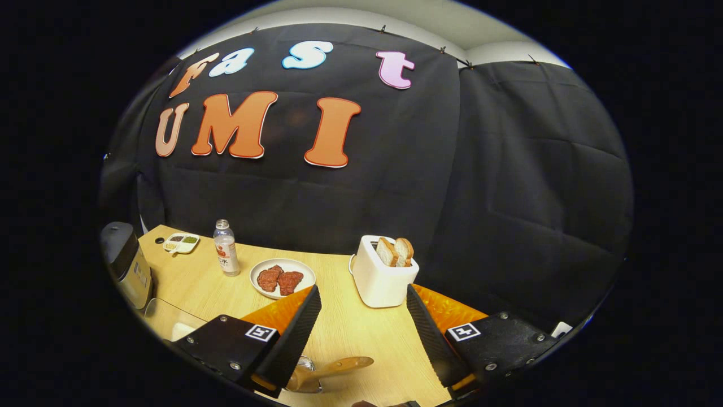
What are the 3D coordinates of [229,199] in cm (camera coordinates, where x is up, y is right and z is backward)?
(3.5, -53.0, -58.3)

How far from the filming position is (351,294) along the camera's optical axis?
1.567ft

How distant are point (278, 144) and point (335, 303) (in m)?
0.612

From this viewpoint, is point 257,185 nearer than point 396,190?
Yes

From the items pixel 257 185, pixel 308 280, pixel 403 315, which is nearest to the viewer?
pixel 403 315

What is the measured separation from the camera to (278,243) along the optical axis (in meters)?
0.683

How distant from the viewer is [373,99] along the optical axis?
58.7cm

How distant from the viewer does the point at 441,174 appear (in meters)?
0.752

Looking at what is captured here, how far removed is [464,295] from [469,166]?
620mm

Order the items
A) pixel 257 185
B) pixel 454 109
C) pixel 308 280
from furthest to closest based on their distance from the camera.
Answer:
pixel 454 109 → pixel 257 185 → pixel 308 280

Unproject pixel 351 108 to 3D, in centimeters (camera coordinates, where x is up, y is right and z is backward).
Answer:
(41.3, -4.2, -57.8)

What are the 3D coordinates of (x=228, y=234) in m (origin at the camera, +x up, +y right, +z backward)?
(-0.085, -0.369, -0.396)

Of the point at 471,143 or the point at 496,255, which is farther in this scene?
the point at 471,143

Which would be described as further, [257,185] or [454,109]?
[454,109]

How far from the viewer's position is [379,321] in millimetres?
378

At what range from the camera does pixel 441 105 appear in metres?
0.657

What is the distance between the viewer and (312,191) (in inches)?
25.62

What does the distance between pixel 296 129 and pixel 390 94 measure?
0.402 meters

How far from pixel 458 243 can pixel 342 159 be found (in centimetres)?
60.6

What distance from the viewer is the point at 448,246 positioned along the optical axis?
721 mm

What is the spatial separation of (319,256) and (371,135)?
0.558 meters

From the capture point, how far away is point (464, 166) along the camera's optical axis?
2.289 ft

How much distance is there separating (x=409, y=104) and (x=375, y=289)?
764 millimetres
